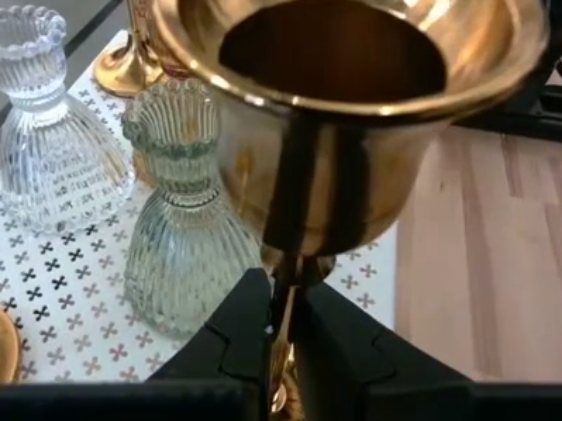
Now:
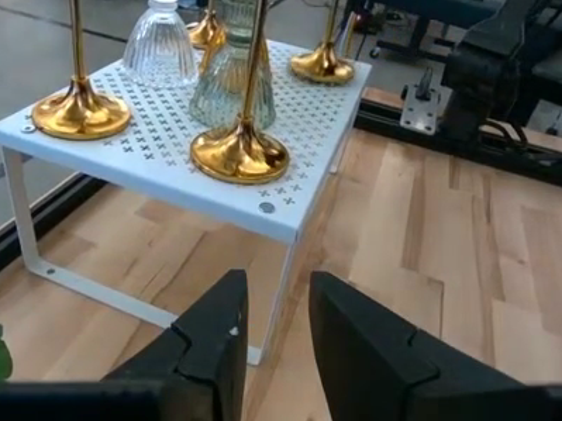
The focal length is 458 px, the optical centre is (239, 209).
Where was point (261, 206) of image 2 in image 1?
out of view
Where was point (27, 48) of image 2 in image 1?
out of view
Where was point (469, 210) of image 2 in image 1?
[546, 232]
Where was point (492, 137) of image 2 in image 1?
[553, 94]
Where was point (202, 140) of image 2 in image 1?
hidden
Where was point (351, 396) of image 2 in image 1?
on the gripper
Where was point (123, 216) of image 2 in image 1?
hidden
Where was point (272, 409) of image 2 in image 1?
out of view
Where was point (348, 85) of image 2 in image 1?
hidden
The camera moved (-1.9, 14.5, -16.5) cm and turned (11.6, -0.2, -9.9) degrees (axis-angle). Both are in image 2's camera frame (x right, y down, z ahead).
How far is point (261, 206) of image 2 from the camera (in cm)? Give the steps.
Same point in image 1: out of view, so can't triangulate
Depth by eye ≈ 27.4 cm
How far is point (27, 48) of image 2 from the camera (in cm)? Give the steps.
Same point in image 1: out of view, so can't triangulate
Depth by eye ≈ 293.0 cm
